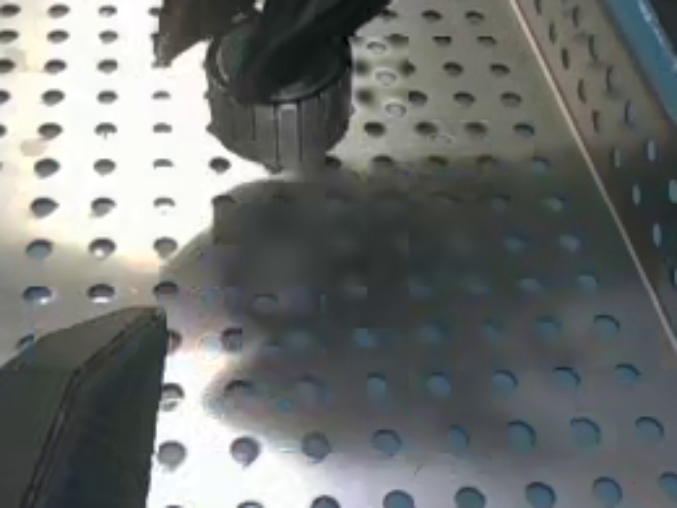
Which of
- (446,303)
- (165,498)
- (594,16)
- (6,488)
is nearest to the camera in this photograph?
(6,488)

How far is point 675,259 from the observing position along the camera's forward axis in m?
0.25

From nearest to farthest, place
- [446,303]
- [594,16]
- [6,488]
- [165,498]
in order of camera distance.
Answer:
[6,488] < [165,498] < [446,303] < [594,16]

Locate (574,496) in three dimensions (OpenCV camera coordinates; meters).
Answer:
(0.048, 0.050, 0.210)

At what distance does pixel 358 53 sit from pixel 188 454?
151 millimetres

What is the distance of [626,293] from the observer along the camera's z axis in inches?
9.95

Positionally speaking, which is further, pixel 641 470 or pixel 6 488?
pixel 641 470

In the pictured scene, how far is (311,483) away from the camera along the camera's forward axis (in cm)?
20.7

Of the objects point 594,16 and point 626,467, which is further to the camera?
point 594,16

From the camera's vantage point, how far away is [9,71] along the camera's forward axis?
11.50 inches

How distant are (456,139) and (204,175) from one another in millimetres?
72

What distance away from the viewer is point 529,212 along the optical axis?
0.883 feet

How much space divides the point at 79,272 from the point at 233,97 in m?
0.06

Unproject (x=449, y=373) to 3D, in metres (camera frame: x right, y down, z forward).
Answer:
(0.025, 0.027, 0.230)

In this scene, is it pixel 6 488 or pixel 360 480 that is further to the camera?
pixel 360 480

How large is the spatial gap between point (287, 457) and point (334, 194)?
0.08 m

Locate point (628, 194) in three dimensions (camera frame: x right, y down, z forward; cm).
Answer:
(7.6, -1.6, 26.9)

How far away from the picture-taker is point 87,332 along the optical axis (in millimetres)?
95

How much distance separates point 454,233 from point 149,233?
3.01 inches

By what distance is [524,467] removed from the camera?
0.21 m

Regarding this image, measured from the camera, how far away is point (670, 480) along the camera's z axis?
0.22m

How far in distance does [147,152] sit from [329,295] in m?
0.07

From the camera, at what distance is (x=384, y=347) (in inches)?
9.15
